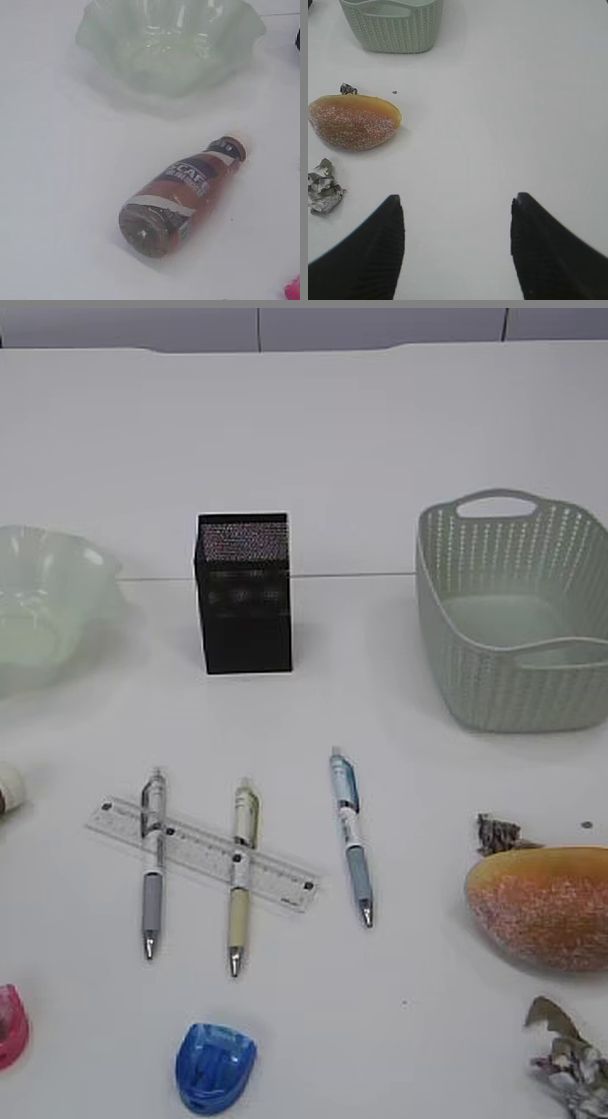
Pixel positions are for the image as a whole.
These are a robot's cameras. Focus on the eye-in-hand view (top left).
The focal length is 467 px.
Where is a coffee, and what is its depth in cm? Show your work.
Location: (181, 198)
Edges: (164, 171), (208, 215)
Size in pixels = √((208 − 164)² + (215 − 171)²) = 62 px
Actual size ≈ 5.5 cm
Depth = focal length × actual size / size in pixels = 467 × 5.5 / 62 = 41.4 cm
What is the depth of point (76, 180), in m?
0.479
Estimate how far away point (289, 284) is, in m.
0.398
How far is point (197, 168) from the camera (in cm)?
40.8
